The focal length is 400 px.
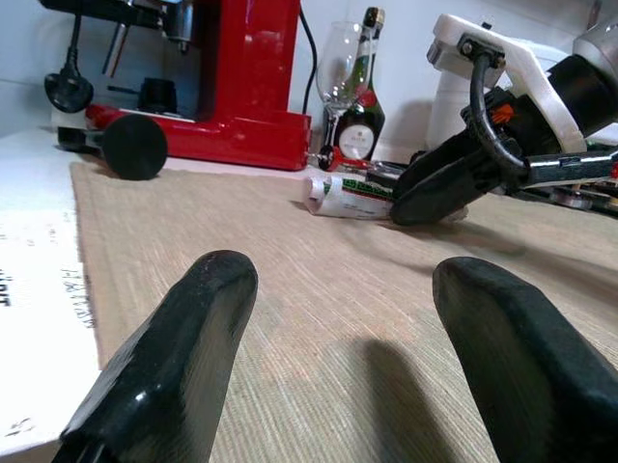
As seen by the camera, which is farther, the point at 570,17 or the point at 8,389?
the point at 570,17

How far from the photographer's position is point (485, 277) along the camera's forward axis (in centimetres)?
8.4

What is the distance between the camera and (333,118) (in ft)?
1.913

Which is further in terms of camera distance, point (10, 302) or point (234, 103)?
point (234, 103)

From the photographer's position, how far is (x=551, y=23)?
0.847 metres

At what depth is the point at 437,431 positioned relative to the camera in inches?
3.62

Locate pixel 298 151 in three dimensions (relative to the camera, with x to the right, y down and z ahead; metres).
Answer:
(-0.020, -0.100, 0.486)

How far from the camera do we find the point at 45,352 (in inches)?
4.14

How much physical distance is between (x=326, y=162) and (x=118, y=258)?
0.405 m

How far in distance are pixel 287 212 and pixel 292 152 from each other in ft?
0.742

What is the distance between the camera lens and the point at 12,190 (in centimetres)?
22.6

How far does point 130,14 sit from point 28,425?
1.530 ft

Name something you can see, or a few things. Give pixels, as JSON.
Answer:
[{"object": "wine glass", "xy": [333, 68]}]

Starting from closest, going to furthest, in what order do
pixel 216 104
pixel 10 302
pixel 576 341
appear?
pixel 576 341, pixel 10 302, pixel 216 104

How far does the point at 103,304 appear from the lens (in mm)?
132

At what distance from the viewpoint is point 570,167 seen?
0.642 feet

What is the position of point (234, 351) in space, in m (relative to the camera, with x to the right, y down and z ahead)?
(-0.019, 0.029, 0.093)

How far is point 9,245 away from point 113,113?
0.300 meters
